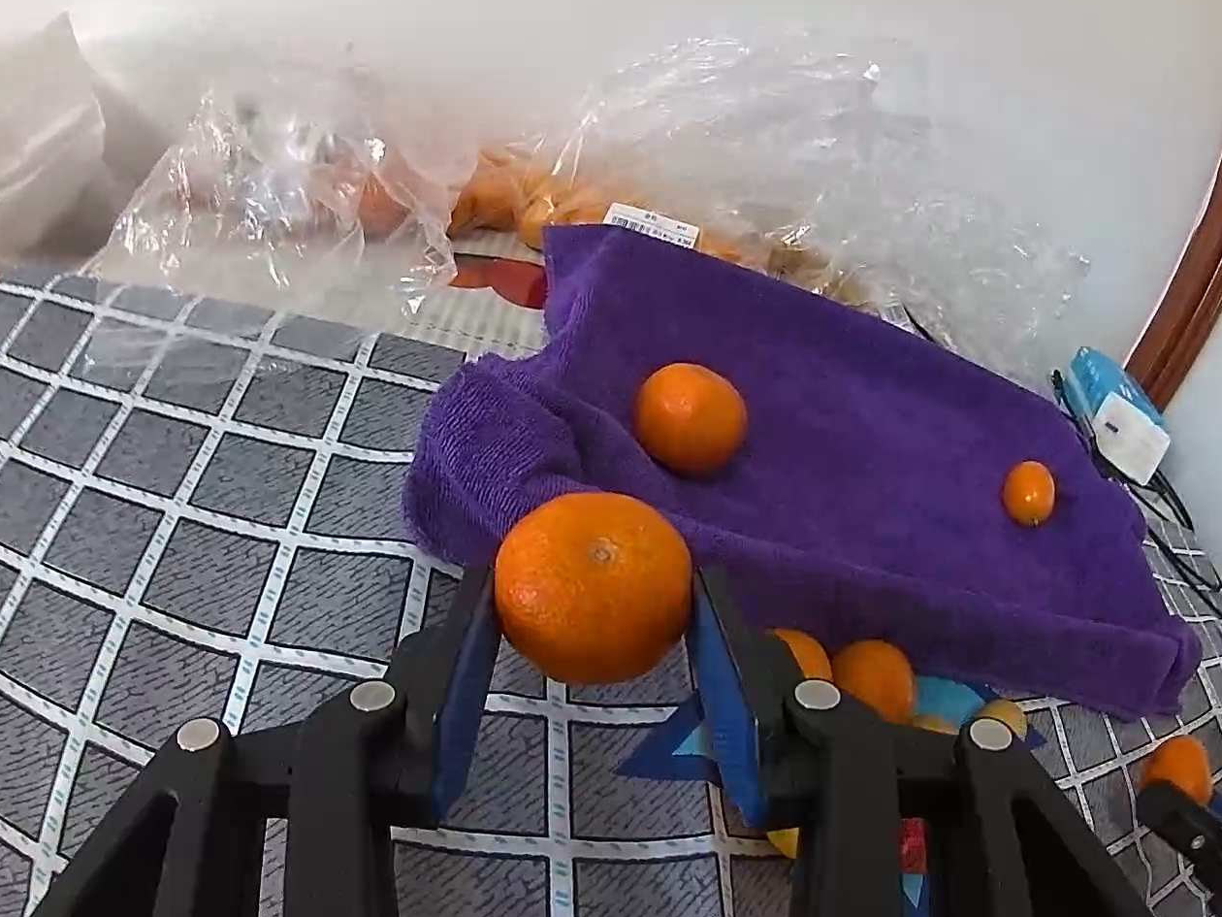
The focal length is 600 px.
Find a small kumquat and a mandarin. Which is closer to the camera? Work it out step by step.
Small kumquat: at (1027, 492), depth ≈ 25.4 cm
Mandarin: at (691, 417), depth ≈ 20.3 cm
Comparison: 20.3 < 25.4
Answer: mandarin
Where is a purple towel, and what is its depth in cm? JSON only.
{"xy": [846, 456], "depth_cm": 26.5}
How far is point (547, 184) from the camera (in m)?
0.351
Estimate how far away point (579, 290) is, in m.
0.252
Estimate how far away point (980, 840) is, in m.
0.045
